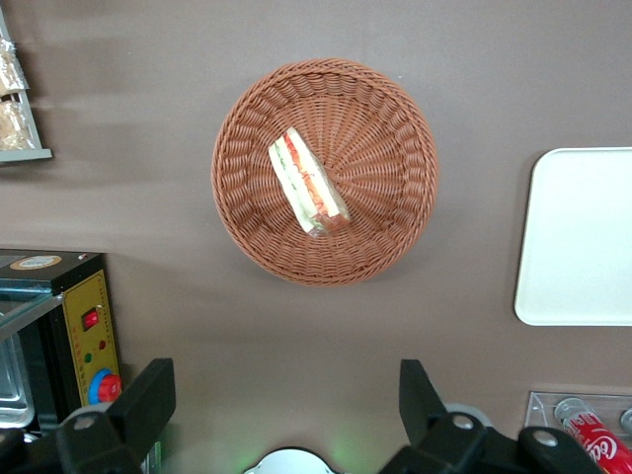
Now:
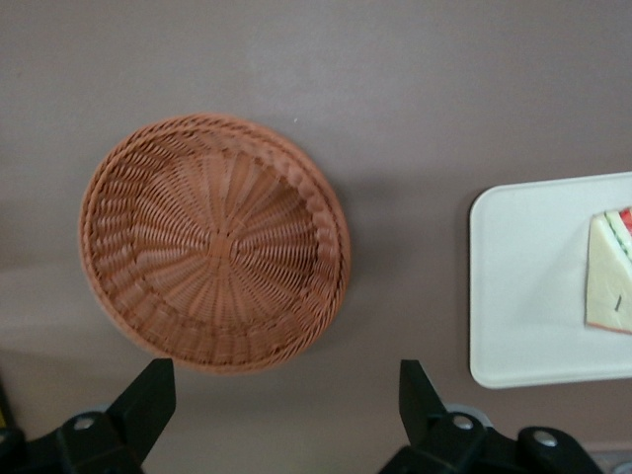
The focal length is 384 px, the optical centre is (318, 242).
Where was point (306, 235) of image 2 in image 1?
[396, 174]
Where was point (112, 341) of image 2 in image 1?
[211, 254]
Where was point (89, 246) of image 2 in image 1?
[220, 162]
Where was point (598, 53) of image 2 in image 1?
out of view
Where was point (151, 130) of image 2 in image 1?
[291, 69]
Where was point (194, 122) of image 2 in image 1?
[327, 66]
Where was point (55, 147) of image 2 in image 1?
[195, 80]
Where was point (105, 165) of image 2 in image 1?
[248, 94]
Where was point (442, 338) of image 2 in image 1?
[494, 278]
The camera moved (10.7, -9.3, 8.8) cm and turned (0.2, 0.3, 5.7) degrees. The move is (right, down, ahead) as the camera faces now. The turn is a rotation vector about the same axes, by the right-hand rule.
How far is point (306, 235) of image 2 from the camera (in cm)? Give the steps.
Match in image 1: (396, 174)
Lens distortion: small
Corrected for the turn = (396, 174) rotated by (-0.2, -0.3, -5.7) degrees = (387, 168)
Parallax in x = 387 − 306 = 81 px
Pixels from centre = 387 − 318 = 69 px
Depth = (focal length × move right − pixels from centre × move ahead) / parallax = (384 × 10.7 − 69 × 8.8) / 81 = (4108.8 − 607.2) / 81 = 3501.6 / 81 = 43.2 cm
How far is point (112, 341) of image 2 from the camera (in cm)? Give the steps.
Match in image 1: (211, 254)
Lens distortion: small
Corrected for the turn = (211, 254) rotated by (-0.2, -0.3, -5.7) degrees = (211, 266)
Parallax in x = 211 − 112 = 99 px
Pixels from centre = 211 − 318 = -107 px
Depth = (focal length × move right − pixels from centre × move ahead) / parallax = (384 × 10.7 − (-107) × 8.8) / 99 = (4108.8 − (-941.6)) / 99 = 5050.4 / 99 = 51.0 cm
